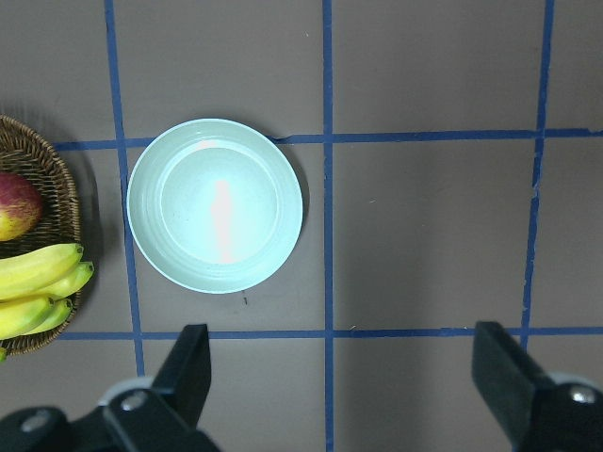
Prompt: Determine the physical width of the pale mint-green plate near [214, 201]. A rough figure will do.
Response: around 197 mm

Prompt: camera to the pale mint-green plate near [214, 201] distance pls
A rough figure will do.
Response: around 509 mm

